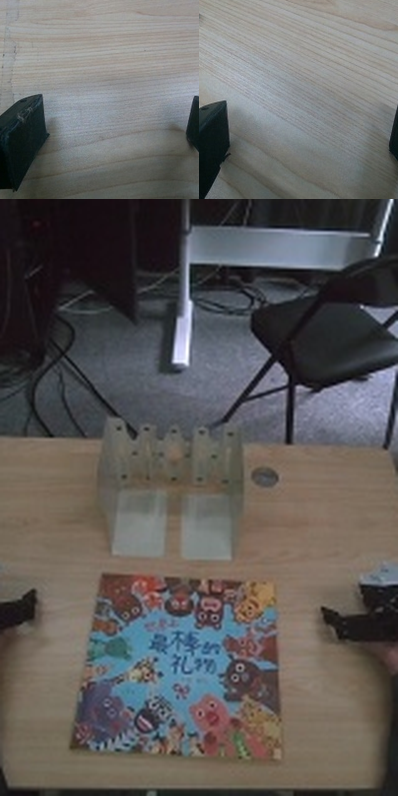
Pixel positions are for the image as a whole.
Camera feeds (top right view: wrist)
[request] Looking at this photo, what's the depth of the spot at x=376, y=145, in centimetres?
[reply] About 10.3 centimetres.
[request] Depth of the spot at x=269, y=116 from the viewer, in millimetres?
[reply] Around 108 millimetres.
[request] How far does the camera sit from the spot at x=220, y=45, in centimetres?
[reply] I'd say 13.0 centimetres.
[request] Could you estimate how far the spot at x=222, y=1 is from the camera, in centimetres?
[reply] Depth: 15.0 centimetres.
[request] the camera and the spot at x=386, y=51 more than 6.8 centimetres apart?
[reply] yes
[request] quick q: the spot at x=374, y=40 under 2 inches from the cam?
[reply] no
